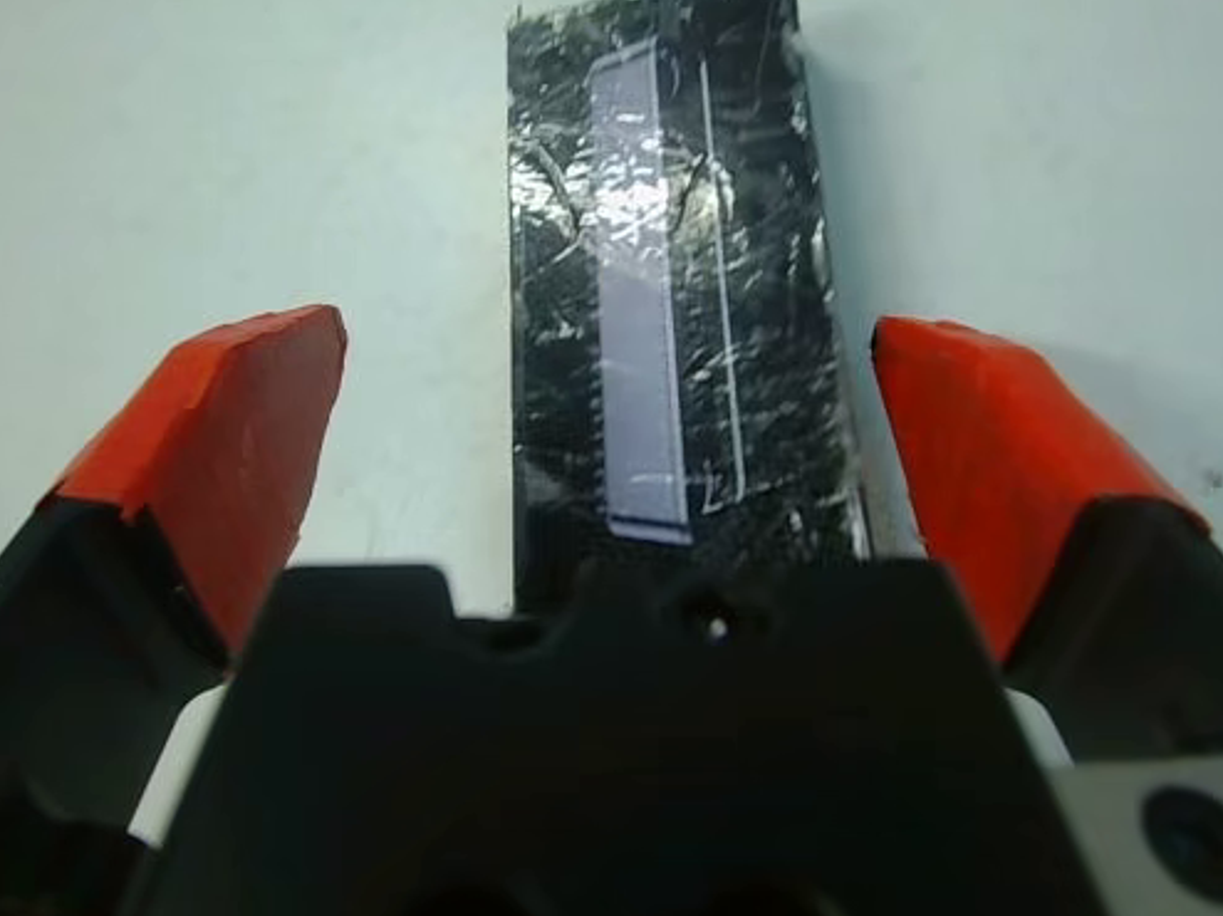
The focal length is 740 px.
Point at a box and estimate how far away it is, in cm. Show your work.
Location: (684, 417)
Edges: (512, 299), (826, 257)
Apparent size = √((826 - 512)² + (299 - 257)²) = 317 px
Real size ≈ 5.6 cm
Depth = focal length · real size / apparent size = 740 · 5.6 / 317 = 13.1 cm
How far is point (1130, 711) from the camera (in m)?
0.071
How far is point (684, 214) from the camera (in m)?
0.132
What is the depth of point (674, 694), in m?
0.050
